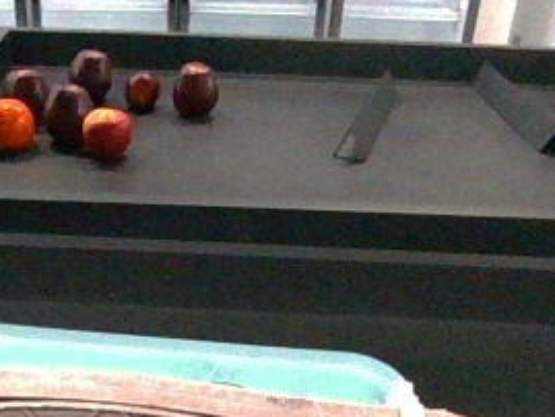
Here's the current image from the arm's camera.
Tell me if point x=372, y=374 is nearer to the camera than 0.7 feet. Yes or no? No.
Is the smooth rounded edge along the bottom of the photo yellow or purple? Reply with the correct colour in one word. Turquoise
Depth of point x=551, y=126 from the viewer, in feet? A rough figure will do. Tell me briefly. 5 feet from the camera.
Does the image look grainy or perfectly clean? Grainy, with visible noise
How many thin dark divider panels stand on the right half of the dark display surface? Two dividers
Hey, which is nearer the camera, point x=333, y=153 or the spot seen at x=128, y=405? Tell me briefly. The closer one is the spot seen at x=128, y=405.
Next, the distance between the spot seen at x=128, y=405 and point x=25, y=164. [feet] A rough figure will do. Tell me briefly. That's roughly 3 feet.
